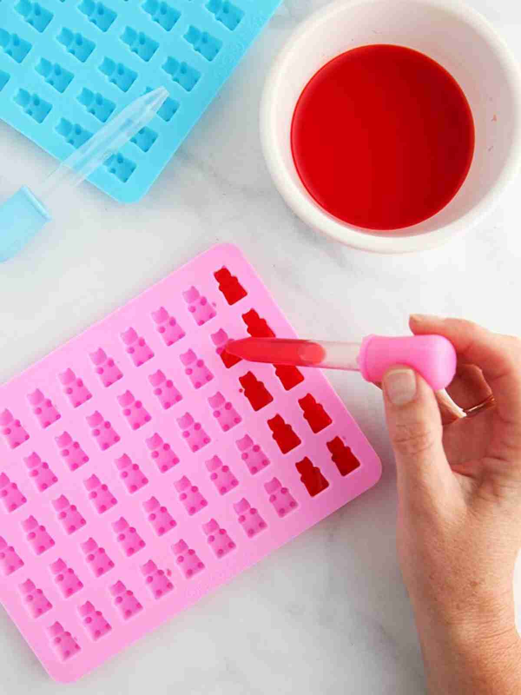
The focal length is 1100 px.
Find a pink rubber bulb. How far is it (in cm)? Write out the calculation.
Position in the image: (409, 355)
Edge pixels: (360, 354), (456, 361)
Size in pixels = √((456 - 360)² + (361 - 354)²) = 96 px
True size ≈ 4.0 cm
Distance from the camera = focal length × true size / size in pixels = 1100 × 4.0 / 96 = 45.8 cm
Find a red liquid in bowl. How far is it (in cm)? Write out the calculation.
Position in the image: (383, 137)
Edge pixels: (378, 45), (387, 229)
Size in pixels = √((387 - 378)² + (229 - 45)²) = 184 px
True size ≈ 9.1 cm
Distance from the camera = focal length × true size / size in pixels = 1100 × 9.1 / 184 = 54.4 cm
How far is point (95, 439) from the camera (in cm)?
57.7
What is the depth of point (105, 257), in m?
0.589
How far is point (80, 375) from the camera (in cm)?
57.8
